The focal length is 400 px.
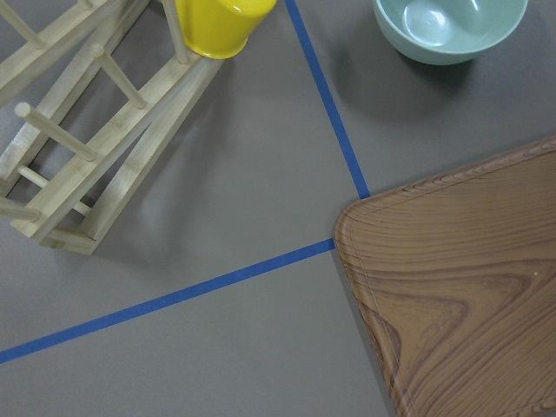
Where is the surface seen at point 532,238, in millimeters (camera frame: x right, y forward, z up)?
(218, 347, -24)

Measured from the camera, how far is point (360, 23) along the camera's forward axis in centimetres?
40.1

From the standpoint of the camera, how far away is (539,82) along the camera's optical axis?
385 millimetres

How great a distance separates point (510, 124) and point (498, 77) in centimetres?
4.8

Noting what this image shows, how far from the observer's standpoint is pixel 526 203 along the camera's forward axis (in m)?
0.352

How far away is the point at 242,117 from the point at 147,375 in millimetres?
246

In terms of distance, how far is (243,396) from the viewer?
1.118 ft

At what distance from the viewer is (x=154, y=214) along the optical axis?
371 millimetres

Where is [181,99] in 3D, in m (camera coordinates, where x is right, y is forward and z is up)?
(-0.089, 0.370, 0.102)

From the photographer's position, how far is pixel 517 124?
14.89 inches

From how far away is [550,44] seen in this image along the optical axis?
39.2 centimetres

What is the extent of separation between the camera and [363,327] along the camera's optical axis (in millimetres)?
348

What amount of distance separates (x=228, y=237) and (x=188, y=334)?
90 mm

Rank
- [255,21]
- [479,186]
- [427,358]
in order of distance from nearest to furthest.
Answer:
[255,21]
[427,358]
[479,186]

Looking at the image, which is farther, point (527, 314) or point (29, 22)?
point (29, 22)

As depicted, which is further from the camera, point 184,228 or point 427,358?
point 184,228

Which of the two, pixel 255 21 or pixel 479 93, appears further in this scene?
pixel 479 93

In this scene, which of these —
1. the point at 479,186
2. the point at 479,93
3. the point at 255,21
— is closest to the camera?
the point at 255,21

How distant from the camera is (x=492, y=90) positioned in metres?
0.385

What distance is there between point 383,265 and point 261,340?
0.123 meters

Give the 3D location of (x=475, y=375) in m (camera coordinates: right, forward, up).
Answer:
(0.161, 0.329, -0.135)

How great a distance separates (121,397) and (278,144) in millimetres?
261

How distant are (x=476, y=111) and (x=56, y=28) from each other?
0.383 meters
